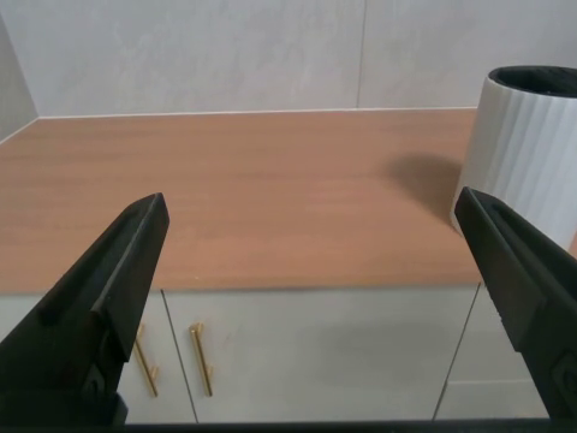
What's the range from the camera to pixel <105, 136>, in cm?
roughly 78 cm
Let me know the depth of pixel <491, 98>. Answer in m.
roughly 0.41 m
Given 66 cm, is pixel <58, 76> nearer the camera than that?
no
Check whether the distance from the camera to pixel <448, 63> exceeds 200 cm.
no
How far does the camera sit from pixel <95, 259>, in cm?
roughly 9 cm
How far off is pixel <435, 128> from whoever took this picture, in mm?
roughly 800 mm
